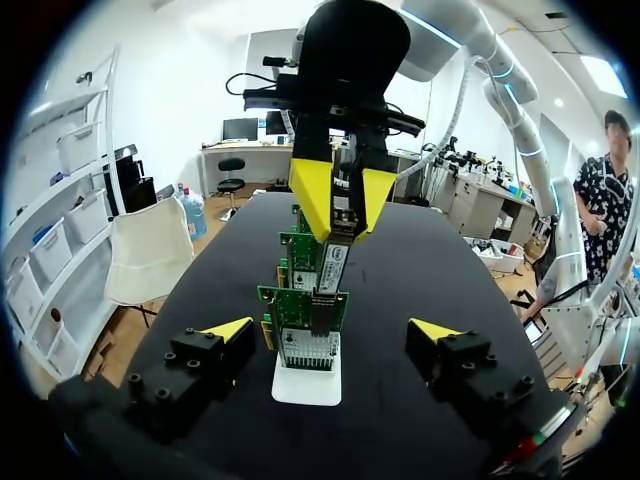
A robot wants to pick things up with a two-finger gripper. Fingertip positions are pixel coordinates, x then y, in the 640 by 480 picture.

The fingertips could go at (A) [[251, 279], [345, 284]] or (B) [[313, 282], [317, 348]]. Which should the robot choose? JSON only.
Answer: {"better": "B", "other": "misses"}

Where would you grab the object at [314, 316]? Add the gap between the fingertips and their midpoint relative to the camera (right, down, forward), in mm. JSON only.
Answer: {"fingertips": [[249, 308], [356, 310]], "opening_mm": 80, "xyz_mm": [-20, 48, 147]}

